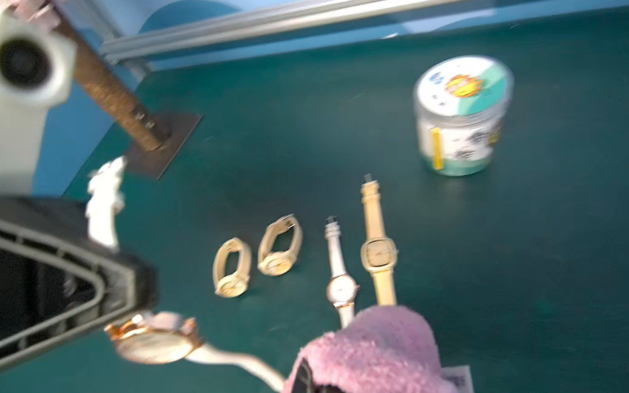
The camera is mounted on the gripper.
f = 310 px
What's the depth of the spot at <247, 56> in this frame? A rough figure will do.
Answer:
684 mm.
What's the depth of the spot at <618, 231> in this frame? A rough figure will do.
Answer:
288 mm.
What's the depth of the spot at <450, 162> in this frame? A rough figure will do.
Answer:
349 mm.
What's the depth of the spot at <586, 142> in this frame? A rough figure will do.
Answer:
345 mm.
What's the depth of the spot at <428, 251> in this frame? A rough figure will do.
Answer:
330 mm.
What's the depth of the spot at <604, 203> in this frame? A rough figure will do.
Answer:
304 mm.
